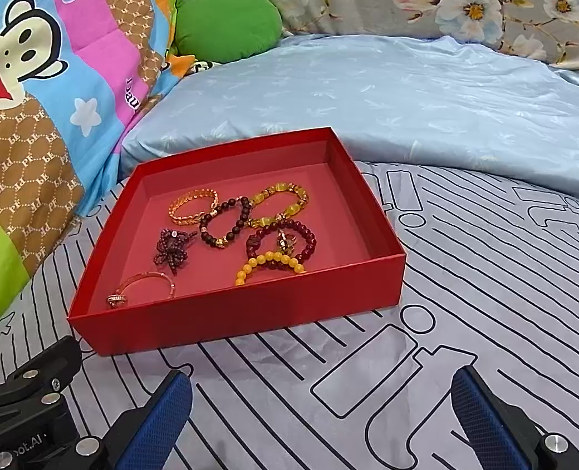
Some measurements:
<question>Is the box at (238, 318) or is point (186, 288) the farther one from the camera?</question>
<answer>point (186, 288)</answer>
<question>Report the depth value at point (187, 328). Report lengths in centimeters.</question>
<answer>22.3cm</answer>
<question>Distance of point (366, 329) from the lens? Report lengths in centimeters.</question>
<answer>22.7cm</answer>
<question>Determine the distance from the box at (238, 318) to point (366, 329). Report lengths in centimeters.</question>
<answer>8.8cm</answer>
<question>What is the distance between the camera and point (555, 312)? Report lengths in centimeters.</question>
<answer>20.8cm</answer>
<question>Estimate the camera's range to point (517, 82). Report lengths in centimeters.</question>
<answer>64.0cm</answer>
